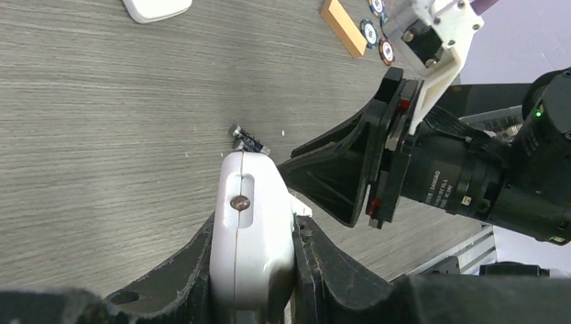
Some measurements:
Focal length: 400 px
Input: What distance separates the spot at (x=403, y=251) from the camera? Round it.
Output: Approx. 54 cm
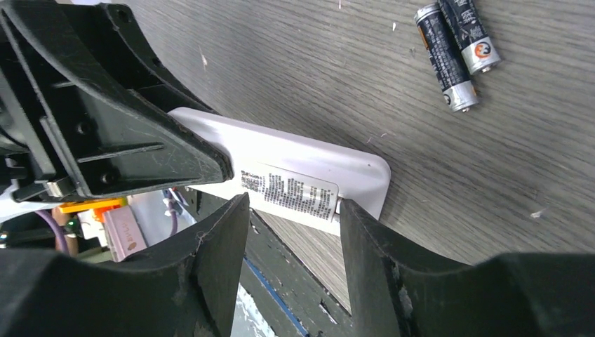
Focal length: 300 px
Input: What distance separates the spot at (x=452, y=210) from the camera? Round it.
Output: Approx. 13 cm
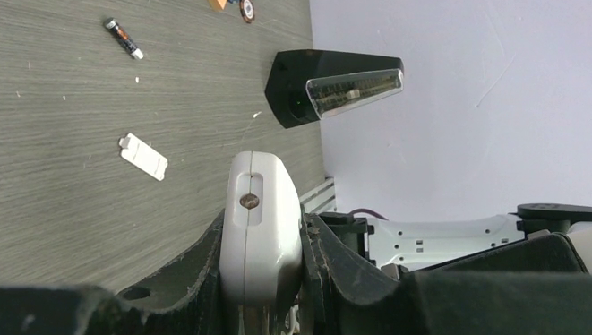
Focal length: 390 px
Input: What distance separates the spot at (x=289, y=279) from the camera? Round it.
Output: Approx. 10 cm
